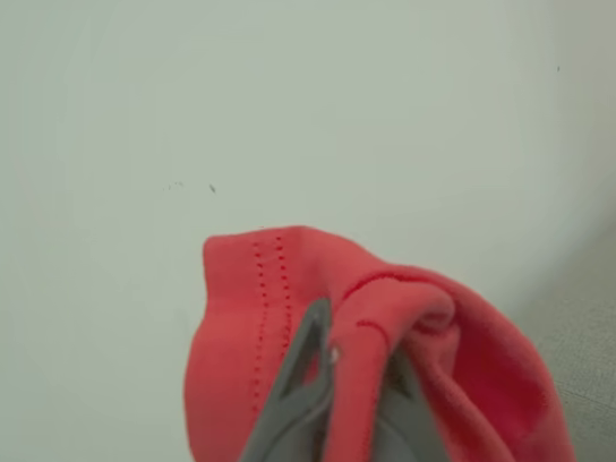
Operator: Verify: point x=501, y=184 has smaller depth from the camera than point x=606, y=134. Yes or no?
Robot: yes
Operator: Verify: point x=598, y=313 has smaller depth from the camera than point x=50, y=18. Yes or no?
Robot: no
Operator: Verify: point x=200, y=198 has smaller depth from the camera than point x=25, y=26. Yes or no?
Robot: no
Operator: Estimate the camera's range to point x=57, y=7. (Unit: metres) Leave out the unit.
Robot: 0.491
